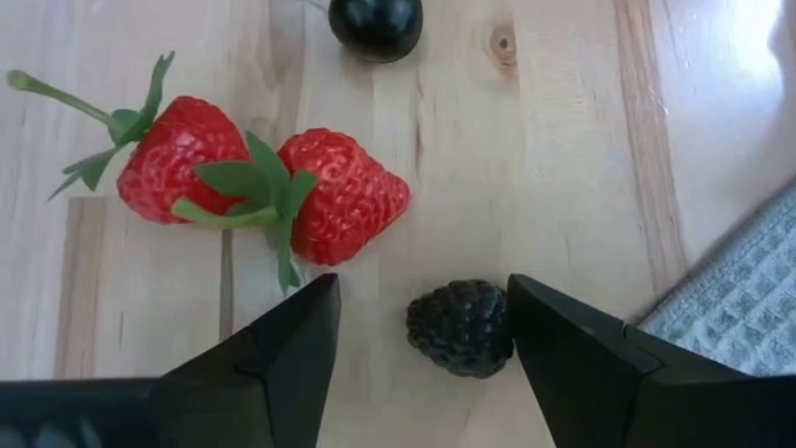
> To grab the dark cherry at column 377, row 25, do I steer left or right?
left
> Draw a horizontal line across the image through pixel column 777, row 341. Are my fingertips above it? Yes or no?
yes
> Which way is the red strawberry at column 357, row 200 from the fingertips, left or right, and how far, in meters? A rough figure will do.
left 0.02 m
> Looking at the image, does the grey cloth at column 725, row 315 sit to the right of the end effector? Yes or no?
yes
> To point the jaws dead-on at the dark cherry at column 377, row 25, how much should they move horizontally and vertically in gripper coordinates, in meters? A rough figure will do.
left 0.02 m / up 0.07 m
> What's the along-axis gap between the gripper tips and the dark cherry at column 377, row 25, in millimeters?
roughly 22 mm
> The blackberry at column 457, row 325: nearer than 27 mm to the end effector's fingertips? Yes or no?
yes
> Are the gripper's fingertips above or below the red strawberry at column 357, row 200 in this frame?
below
